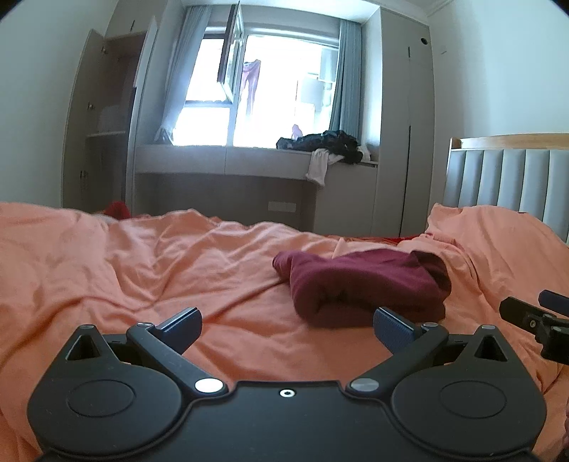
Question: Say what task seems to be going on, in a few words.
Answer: Probably handling or folding the maroon garment on the bed

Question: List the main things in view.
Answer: Bed with orange sheet, maroon cloth, window, curtains, cabinets, clothes on ledge, padded headboard, black grippers

Question: Give the depth of the dark maroon garment @ (366,284) relative to the camera.
Answer: approx. 0.27 meters

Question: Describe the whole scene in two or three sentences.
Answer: A bedroom is seen from low over a bed covered in a wrinkled peach-orange sheet, with a crumpled dark maroon cloth lying on it. Behind the bed is a bright window with grey curtains, flanked by tall grey cabinets, with dark and light clothes heaped on the ledge below. Black gripper parts fill the bottom of the view, and another black device pokes in at the right edge.

